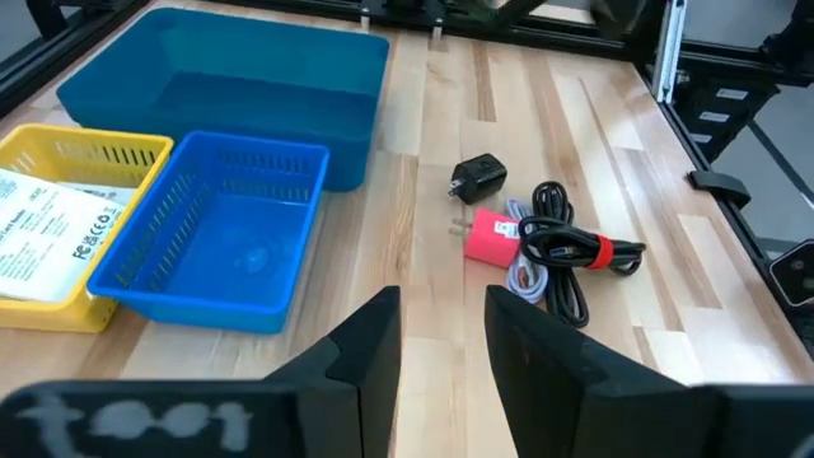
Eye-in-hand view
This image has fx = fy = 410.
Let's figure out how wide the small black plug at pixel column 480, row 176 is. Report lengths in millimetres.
56

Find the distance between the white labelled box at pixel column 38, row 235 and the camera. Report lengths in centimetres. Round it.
25

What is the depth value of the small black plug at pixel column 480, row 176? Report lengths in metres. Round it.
0.37

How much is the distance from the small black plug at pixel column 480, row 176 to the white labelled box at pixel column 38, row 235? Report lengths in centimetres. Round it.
32

